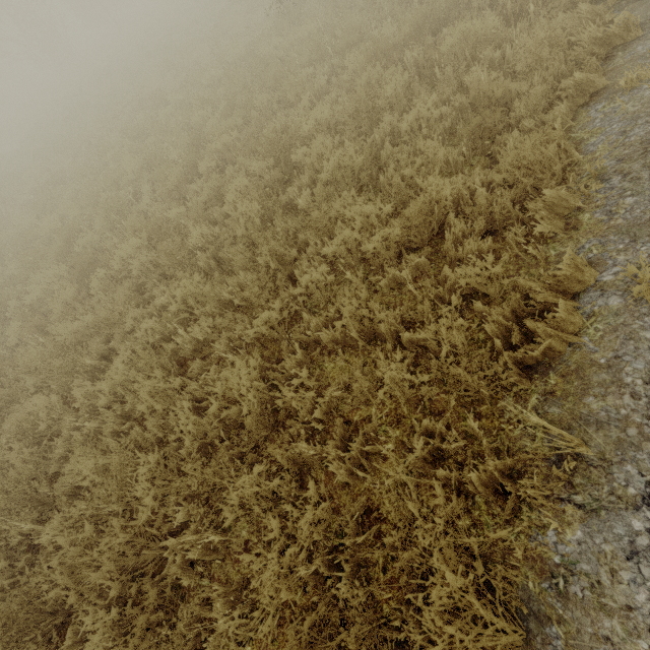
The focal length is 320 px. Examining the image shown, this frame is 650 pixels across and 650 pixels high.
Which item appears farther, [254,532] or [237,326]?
[237,326]

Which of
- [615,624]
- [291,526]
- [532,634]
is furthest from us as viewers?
[291,526]

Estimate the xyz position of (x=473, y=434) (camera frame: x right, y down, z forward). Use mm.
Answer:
(1171, 860, 2559)

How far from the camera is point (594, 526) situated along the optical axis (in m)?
1.84

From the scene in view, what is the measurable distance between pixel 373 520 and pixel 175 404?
2631 mm

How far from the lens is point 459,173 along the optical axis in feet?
13.6

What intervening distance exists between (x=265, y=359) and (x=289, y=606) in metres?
2.37

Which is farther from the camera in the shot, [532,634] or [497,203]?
[497,203]

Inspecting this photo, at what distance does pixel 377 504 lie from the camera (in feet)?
8.96

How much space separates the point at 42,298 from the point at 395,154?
8530 millimetres

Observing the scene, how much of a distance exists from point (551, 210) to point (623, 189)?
0.51m

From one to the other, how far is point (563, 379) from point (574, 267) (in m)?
0.89

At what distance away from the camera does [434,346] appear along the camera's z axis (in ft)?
9.82

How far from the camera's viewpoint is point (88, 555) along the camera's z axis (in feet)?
10.4

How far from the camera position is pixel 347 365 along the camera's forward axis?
3518mm

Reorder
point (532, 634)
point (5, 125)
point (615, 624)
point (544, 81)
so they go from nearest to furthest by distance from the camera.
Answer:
1. point (615, 624)
2. point (532, 634)
3. point (544, 81)
4. point (5, 125)

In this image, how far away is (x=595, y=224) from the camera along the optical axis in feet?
9.30

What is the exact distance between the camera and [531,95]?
3887mm

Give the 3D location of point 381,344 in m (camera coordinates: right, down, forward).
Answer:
(0.60, 0.21, 3.48)

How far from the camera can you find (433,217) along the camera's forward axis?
3.84 meters

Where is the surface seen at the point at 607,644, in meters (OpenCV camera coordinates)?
(1.39, 1.57, 1.60)

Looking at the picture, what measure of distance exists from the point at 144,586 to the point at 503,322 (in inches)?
154

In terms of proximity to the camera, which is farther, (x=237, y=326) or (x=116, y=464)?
(x=237, y=326)
